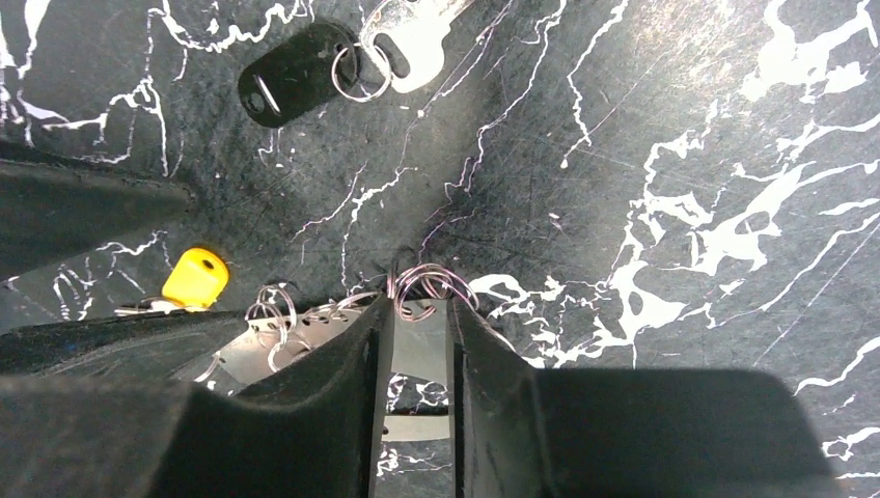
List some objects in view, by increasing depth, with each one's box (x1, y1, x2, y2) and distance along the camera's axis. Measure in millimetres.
black key tag: [238, 20, 358, 128], 145 mm
silver metal plate: [391, 300, 447, 385], 192 mm
silver metal plate: [382, 415, 450, 441], 219 mm

